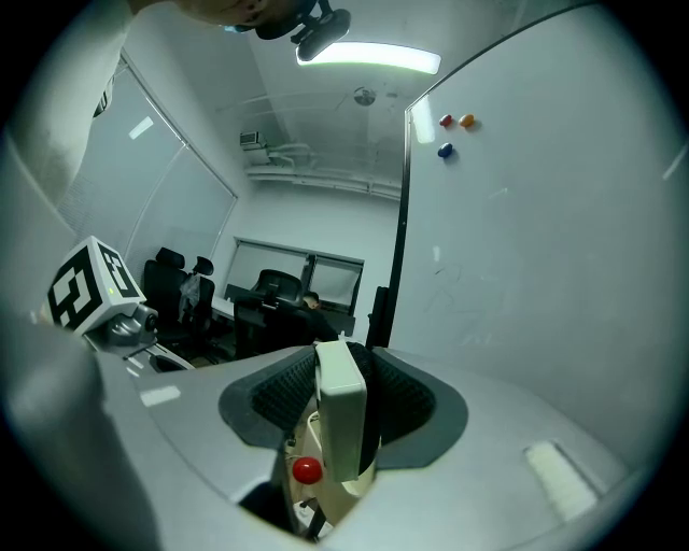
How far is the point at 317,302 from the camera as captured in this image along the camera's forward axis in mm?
1614

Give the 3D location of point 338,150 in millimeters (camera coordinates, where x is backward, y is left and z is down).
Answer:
(-2127, 99, -1835)

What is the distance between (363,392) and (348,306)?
2216 mm

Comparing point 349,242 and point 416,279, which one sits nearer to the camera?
point 416,279

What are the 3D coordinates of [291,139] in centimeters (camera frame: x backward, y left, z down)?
(-206.0, 84.3, -206.4)

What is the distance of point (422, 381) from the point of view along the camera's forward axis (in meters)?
0.054

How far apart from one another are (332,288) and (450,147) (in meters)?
2.176

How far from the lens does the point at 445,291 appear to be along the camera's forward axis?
17.1 cm

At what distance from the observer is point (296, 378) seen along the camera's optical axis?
73mm

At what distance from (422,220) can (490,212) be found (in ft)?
0.345

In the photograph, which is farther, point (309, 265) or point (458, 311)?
point (309, 265)

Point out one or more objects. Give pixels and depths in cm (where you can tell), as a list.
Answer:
- cream box [342, 414]: 7.2 cm
- red ball [307, 470]

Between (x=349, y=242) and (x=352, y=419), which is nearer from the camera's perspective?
(x=352, y=419)

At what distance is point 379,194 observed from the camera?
6.965 feet

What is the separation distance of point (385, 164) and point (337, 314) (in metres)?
2.296

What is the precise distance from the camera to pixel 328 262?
7.734 feet

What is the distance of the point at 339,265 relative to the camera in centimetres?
234.0

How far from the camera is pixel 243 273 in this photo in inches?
90.40
